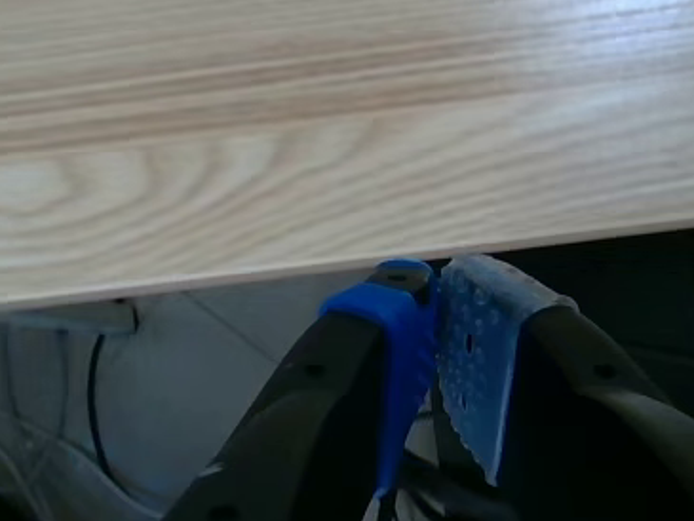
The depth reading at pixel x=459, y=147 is 0.18 m.
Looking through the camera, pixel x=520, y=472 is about 0.10 m away.
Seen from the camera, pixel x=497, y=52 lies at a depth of 0.19 m.
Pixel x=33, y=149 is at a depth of 0.19 m.
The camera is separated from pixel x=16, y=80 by 0.19 m.
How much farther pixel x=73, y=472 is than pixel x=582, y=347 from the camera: 0.79 m.
